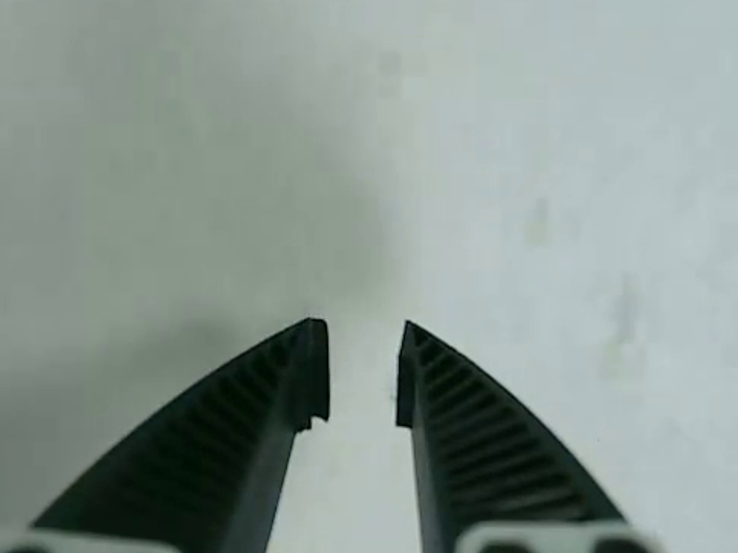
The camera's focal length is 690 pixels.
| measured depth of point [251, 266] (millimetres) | 145 |
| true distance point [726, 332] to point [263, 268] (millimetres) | 99 |
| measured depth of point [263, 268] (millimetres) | 145 |
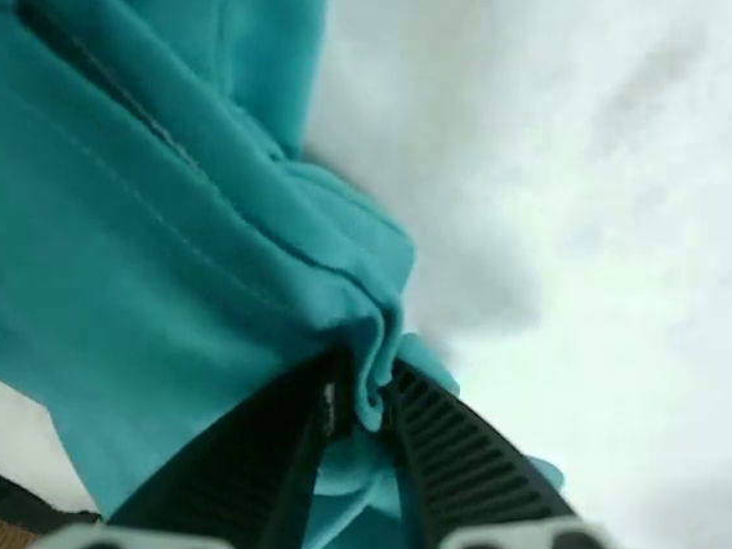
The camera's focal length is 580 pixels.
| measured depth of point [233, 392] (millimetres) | 141 |
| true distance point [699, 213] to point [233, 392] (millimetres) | 106 |
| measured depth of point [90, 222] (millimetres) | 128 |
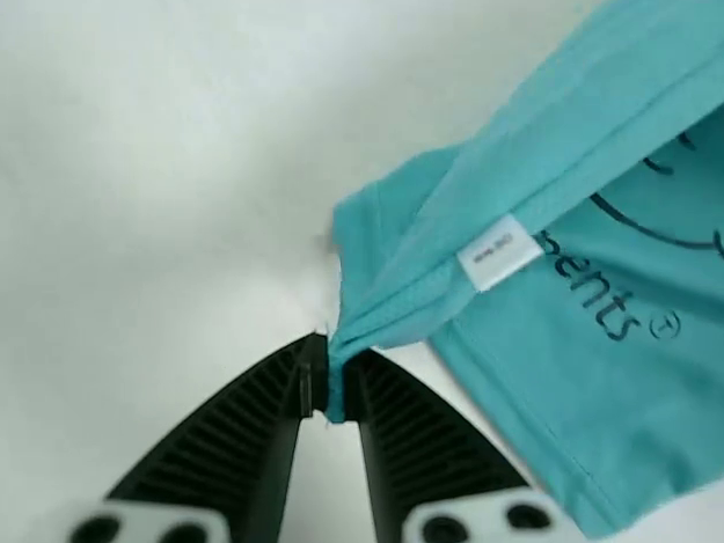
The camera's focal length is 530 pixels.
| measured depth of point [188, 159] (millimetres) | 204 |
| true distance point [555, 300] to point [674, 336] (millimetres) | 47 |
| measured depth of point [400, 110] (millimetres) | 195 |
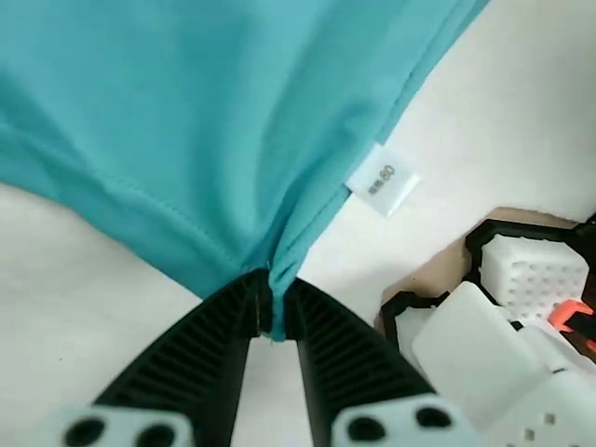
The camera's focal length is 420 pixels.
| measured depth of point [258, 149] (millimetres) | 136 |
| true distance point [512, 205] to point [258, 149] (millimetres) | 131 |
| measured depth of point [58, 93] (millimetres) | 116 |
